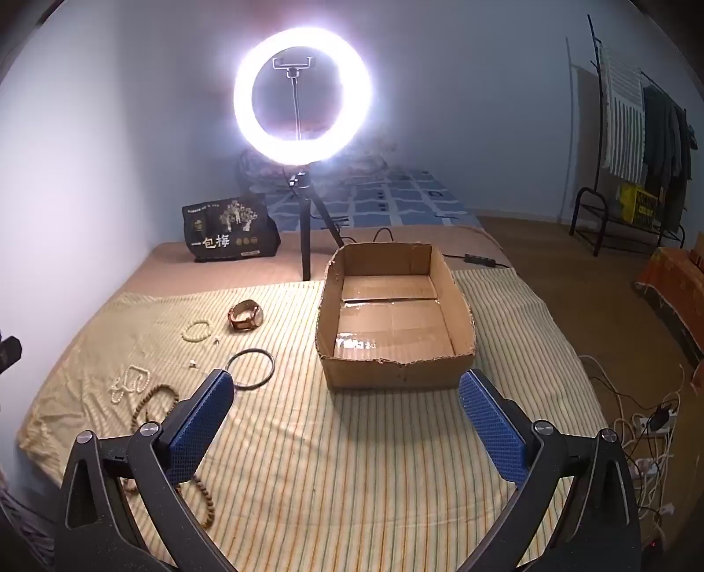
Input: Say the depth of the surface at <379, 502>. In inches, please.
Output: 7.3 inches, roughly.
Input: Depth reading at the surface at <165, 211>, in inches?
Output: Depth: 29.0 inches.
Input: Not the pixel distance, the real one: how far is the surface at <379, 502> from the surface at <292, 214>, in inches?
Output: My estimate is 33.7 inches.
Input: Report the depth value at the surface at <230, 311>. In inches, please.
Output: Roughly 16.2 inches.
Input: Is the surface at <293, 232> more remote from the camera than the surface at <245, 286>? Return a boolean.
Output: true
